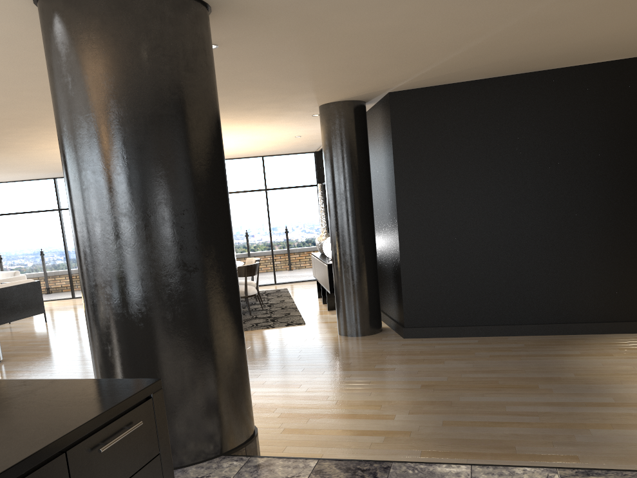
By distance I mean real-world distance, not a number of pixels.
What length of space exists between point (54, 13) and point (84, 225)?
1029 millimetres

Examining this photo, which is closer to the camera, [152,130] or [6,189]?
[152,130]

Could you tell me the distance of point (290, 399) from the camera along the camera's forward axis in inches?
184

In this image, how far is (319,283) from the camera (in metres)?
9.42

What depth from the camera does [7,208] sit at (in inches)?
504

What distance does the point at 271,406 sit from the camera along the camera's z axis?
4564 mm

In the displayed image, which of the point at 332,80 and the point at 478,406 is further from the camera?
the point at 332,80

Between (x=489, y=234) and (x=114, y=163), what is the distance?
4.33m

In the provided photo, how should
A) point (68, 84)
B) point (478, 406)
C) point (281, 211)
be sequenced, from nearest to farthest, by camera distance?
point (68, 84), point (478, 406), point (281, 211)

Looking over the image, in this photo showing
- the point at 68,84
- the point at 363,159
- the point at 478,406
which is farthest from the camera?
the point at 363,159

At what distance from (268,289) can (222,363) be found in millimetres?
8460

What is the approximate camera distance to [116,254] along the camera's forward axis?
116 inches

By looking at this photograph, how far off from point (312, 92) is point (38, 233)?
30.9 feet

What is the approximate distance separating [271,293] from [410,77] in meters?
6.12

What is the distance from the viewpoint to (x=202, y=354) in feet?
10.2

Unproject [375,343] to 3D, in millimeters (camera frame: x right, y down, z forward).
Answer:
(641, 1182, 6347)

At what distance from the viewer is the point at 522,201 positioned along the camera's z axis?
604 centimetres

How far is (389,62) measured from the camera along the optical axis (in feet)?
16.5

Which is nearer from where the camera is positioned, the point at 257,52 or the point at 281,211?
the point at 257,52

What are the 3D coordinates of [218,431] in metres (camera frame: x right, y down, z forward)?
(-0.57, 1.10, 3.16)

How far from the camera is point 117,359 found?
2.98 m

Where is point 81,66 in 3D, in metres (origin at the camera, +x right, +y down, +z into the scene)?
(-1.17, -0.85, 2.90)

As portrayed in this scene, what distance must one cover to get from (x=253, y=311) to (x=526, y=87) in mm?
5193
